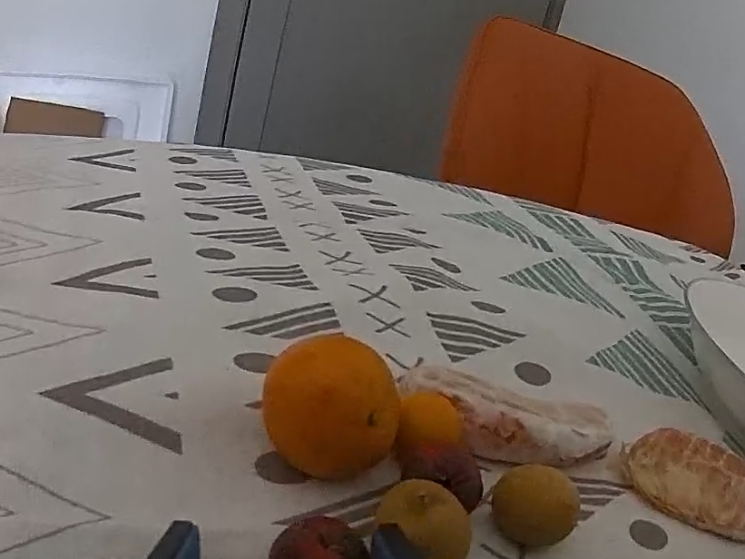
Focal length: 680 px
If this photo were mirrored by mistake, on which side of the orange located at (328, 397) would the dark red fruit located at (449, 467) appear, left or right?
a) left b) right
a
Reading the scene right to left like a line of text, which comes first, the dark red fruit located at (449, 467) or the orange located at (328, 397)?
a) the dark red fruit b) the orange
a
